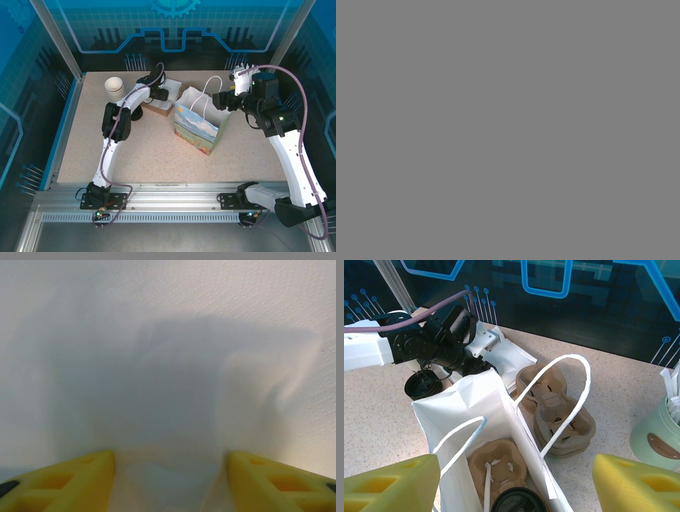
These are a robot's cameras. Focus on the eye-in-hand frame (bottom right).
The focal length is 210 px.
Question: Would the gripper still be short of the takeout coffee at pixel (x=519, y=503) after advancing 9 cm in the direction it points?
A: No B: Yes
Answer: B

Question: Is the separation between the pale green holder at pixel (x=659, y=435) and the tool tip below 17 cm?
A: No B: Yes
Answer: A

Question: need to line the fingers up with the white gift bag at pixel (x=465, y=412), which way, left or right?
A: left B: right
Answer: A

Question: Give the two-axis move, ignoring depth, that centers the gripper on the takeout coffee at pixel (x=519, y=503).
A: 0.9 cm right, then 23.0 cm down B: 0.9 cm right, then 23.0 cm up
Answer: A

